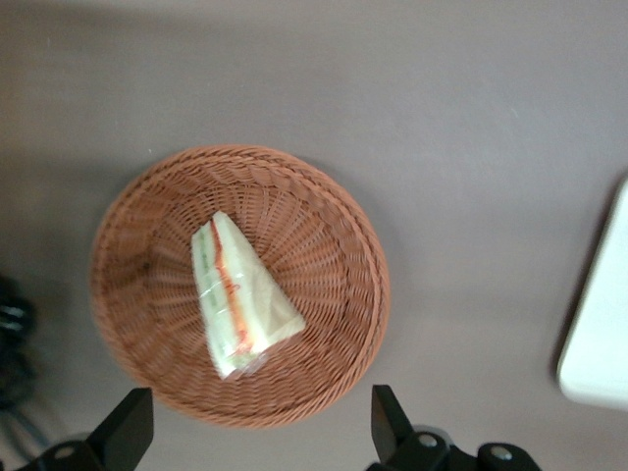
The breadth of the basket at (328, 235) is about 11.2 inches.
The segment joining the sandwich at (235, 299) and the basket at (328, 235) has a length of 4.8 inches.
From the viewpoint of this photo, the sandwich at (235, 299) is 12.7 inches away.
